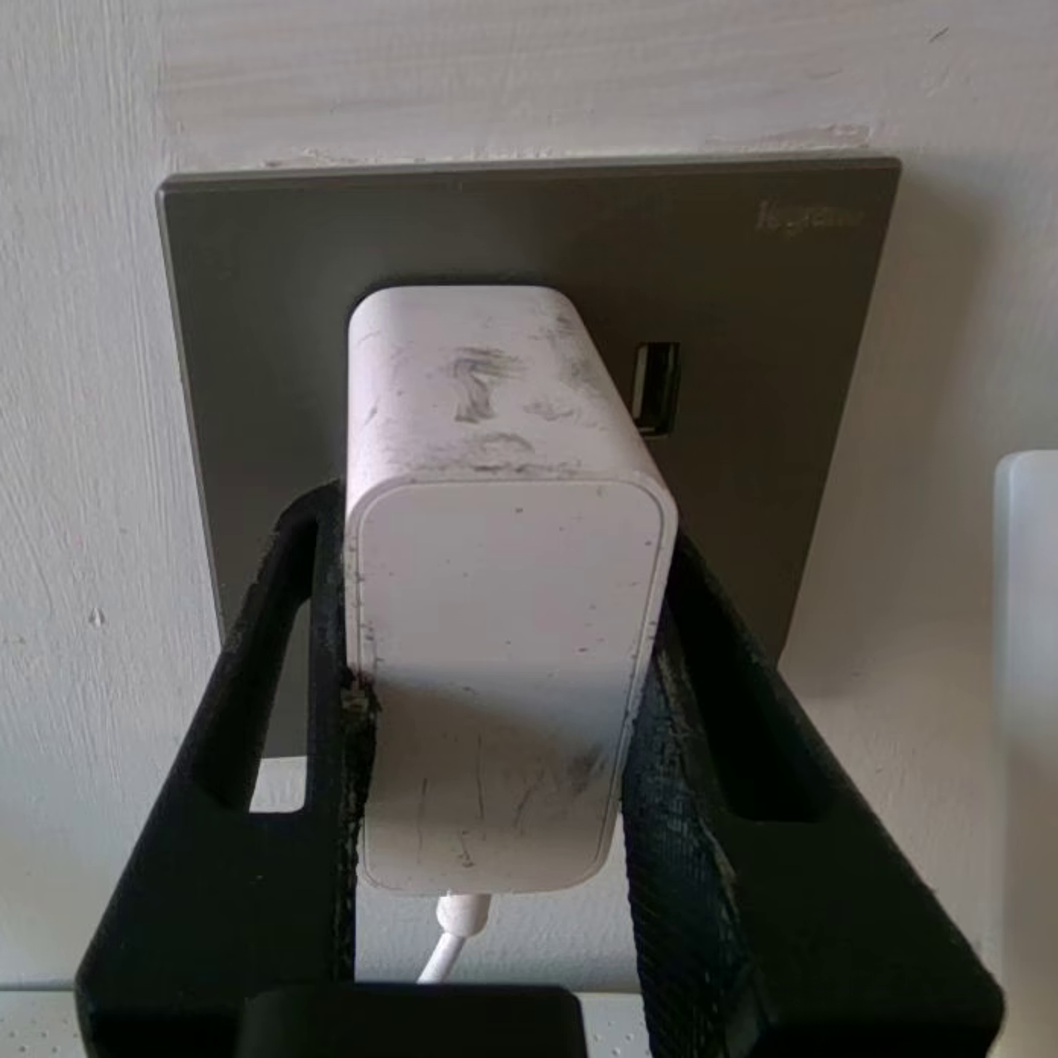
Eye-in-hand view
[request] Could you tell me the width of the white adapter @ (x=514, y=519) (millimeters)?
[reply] About 30 millimeters.
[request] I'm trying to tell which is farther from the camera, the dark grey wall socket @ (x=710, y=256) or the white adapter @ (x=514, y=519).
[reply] The dark grey wall socket.
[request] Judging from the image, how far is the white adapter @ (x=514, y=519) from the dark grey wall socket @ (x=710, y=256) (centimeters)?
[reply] About 5 centimeters.
